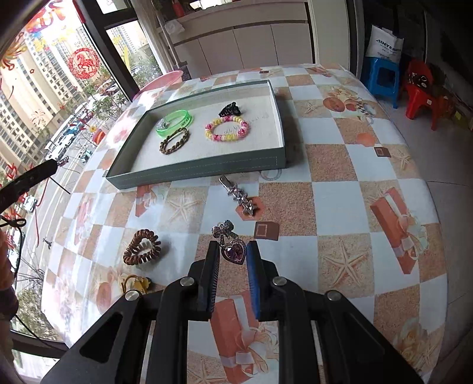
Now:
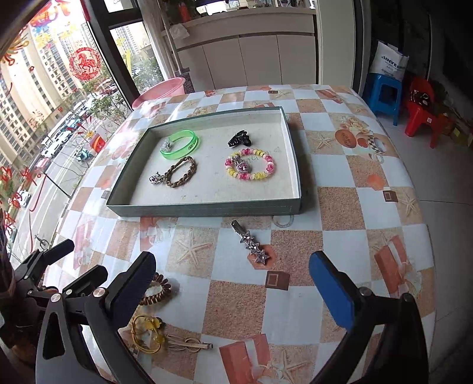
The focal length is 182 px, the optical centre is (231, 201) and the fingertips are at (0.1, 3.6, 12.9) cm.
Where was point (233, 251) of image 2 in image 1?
[222, 205]
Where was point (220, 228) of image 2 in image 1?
[210, 185]
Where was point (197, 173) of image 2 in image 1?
[189, 141]
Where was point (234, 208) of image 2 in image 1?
[221, 163]
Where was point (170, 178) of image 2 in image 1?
[165, 147]
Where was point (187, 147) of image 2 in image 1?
[181, 123]
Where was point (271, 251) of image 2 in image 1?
[259, 202]
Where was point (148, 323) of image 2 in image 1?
[137, 284]
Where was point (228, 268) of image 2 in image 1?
[217, 221]
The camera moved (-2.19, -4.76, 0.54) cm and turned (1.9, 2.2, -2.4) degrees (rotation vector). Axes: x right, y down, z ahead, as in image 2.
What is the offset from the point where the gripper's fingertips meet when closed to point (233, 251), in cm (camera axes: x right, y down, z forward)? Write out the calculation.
Same point in image 1: (222, 205)
Lens distortion: small
Corrected for the turn = (222, 205) rotated by (-1.9, -2.2, 2.4) degrees = (215, 211)
Shift in y = 211 - 251 = -40 px
Pixels from centre = 211 - 201 = 10 px
Depth = (focal length * move down - pixels from centre * move ahead) / shift = (182 * (-4.76) - 10 * 0.54) / (-40) = (-866.32 - 5.4) / (-40) = -871.72 / (-40) = 21.8 cm
Right of the camera = (x - centre x) * depth / focal length = (233 - 231) * 21.8 / 182 = 0.2 cm
Down from the camera = (y - centre y) * depth / focal length = (251 - 201) * 21.8 / 182 = 6.0 cm
From the fingertips = (right, down, depth) - fingertips = (0.2, 6.0, 21.8) - (0.1, 3.6, 12.9) = (0.1, 2.4, 8.9) cm
If I closed now, would that point be between the fingertips? no
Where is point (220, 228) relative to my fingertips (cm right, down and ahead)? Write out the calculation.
Same point in image 1: (210, 185)
Lens distortion: small
Corrected for the turn = (210, 185) rotated by (-1.9, -2.2, 2.4) degrees = (204, 190)
Shift in y = 190 - 228 = -38 px
Pixels from centre = 190 - 201 = -11 px
Depth = (focal length * move down - pixels from centre * move ahead) / shift = (182 * (-4.76) - (-11) * 0.54) / (-38) = (-866.32 - (-5.94)) / (-38) = -860.38 / (-38) = 22.6 cm
Right of the camera = (x - centre x) * depth / focal length = (220 - 231) * 22.6 / 182 = -1.4 cm
Down from the camera = (y - centre y) * depth / focal length = (228 - 201) * 22.6 / 182 = 3.4 cm
From the fingertips = (right, down, depth) - fingertips = (-1.4, 3.4, 22.6) - (0.1, 3.6, 12.9) = (-1.5, -0.2, 9.7) cm
If I closed now, would that point be between the fingertips? no
